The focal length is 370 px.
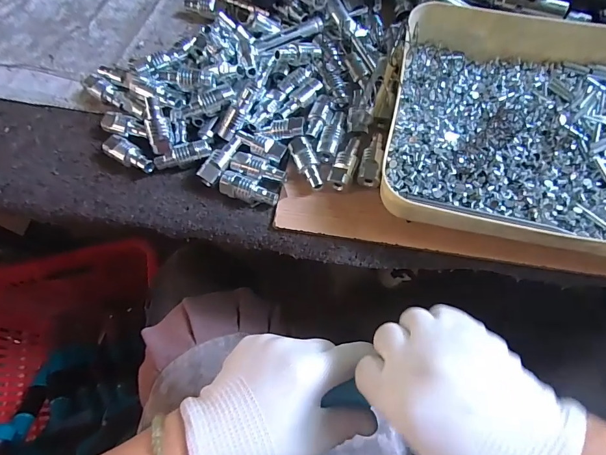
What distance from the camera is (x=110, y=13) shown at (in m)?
0.458

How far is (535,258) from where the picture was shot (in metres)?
0.305

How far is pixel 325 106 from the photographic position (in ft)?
1.186

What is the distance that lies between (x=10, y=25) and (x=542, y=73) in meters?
0.600

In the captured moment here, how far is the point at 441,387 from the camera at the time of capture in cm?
18.1

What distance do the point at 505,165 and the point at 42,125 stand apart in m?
0.447

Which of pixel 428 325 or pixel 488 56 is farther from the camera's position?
pixel 488 56

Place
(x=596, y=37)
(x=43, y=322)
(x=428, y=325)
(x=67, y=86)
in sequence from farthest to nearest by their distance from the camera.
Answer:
(x=43, y=322), (x=67, y=86), (x=596, y=37), (x=428, y=325)

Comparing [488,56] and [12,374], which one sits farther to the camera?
[12,374]

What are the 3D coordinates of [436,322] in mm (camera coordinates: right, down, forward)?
(80, 57, 218)

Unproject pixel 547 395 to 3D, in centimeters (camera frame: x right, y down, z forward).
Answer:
(12.9, 8.9, 19.0)

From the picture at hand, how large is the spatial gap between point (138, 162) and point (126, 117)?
0.056 metres

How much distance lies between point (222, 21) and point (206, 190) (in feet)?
0.605

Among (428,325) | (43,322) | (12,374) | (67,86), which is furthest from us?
(43,322)

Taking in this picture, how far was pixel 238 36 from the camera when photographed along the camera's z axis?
15.46 inches

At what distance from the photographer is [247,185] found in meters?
0.333

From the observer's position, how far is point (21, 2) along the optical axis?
18.72 inches

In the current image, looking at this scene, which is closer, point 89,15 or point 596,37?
point 596,37

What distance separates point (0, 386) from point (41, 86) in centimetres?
61.1

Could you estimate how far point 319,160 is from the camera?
1.118 feet

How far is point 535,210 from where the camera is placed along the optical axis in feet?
0.916

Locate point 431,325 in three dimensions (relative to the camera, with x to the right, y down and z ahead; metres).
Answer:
(0.076, 0.058, 0.216)

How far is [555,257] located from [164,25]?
0.483 meters
